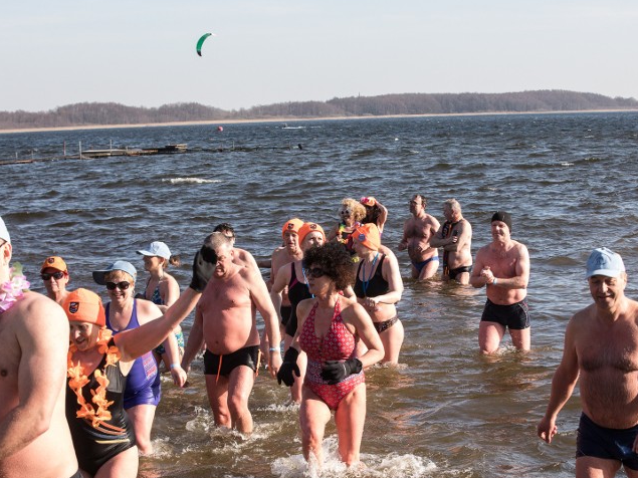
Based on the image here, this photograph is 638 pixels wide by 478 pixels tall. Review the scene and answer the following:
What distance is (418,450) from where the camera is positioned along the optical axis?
7333 millimetres

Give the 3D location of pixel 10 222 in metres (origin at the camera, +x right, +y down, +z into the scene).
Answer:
(-9.06, -0.49, 26.51)

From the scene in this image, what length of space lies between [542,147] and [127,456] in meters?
58.7

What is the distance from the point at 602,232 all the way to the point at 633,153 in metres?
31.5

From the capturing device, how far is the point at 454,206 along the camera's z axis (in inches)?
526

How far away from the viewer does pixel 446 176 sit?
39259mm

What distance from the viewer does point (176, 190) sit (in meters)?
36.8

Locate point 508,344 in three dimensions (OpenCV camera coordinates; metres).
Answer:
(2.24, 1.25, 10.47)

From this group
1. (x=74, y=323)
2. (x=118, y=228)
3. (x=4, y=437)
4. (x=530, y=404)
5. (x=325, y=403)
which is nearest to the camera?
(x=4, y=437)

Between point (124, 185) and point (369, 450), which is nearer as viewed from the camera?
point (369, 450)

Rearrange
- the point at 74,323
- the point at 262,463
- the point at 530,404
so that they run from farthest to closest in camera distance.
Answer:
the point at 530,404
the point at 262,463
the point at 74,323

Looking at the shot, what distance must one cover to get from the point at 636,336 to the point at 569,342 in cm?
42

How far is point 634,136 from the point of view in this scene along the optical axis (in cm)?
7293

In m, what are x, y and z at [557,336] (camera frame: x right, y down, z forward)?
(2.94, 1.21, 10.92)

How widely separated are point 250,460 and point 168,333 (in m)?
3.40

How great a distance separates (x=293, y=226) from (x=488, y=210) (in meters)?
18.3

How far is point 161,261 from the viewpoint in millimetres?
8702

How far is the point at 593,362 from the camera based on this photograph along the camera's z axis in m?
5.10

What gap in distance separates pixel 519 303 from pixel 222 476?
3.99 metres

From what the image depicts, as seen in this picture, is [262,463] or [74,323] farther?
[262,463]

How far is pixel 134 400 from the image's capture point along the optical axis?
246 inches

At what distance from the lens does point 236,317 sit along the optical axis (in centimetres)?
709

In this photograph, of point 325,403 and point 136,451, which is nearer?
point 136,451
